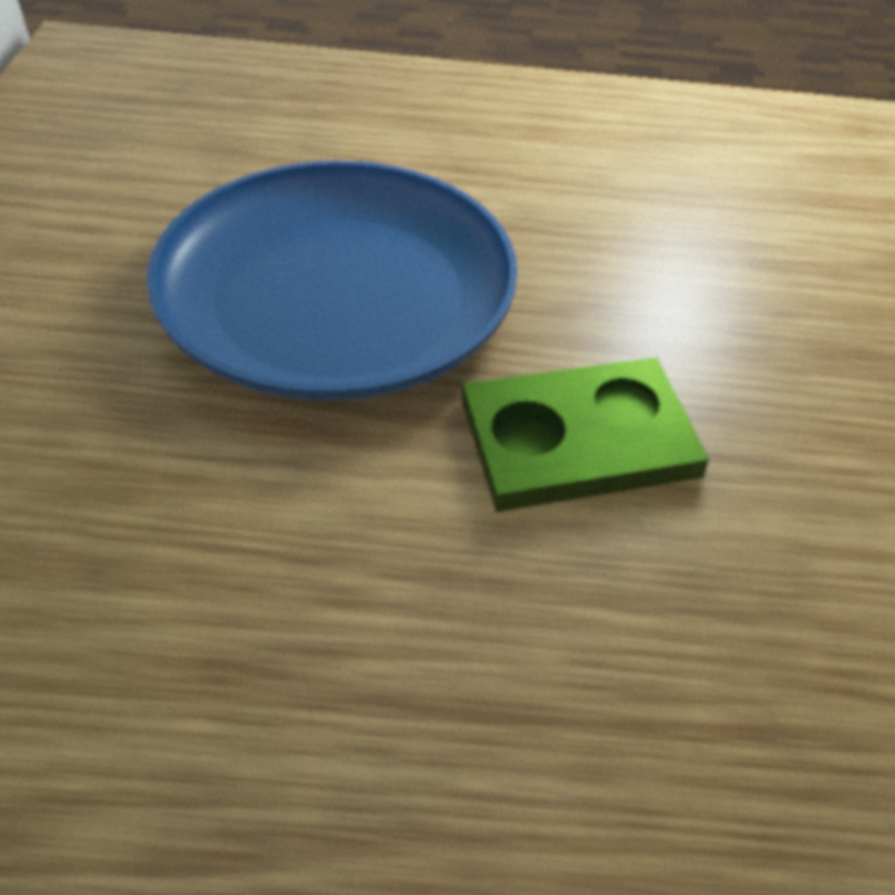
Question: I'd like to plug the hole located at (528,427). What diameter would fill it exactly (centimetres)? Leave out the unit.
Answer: 4.4

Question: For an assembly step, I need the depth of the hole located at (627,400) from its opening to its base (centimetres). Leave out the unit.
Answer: 0.7

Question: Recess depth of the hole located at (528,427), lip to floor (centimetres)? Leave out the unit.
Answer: 1.5

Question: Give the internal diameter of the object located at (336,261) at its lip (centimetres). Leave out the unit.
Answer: 22.5

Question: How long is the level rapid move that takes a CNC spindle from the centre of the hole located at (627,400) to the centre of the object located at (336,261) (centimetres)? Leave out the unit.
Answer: 21.0

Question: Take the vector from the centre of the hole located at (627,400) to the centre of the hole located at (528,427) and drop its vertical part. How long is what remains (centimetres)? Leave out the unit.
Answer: 6.4

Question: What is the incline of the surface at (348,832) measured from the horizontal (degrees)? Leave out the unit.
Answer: 0

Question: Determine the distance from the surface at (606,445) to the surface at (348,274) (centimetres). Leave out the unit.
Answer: 22.9

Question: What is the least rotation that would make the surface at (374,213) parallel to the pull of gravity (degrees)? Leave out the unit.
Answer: 73

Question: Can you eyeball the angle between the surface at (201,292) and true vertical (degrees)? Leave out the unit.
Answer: 72

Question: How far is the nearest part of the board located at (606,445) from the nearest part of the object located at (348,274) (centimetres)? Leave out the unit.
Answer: 1.1

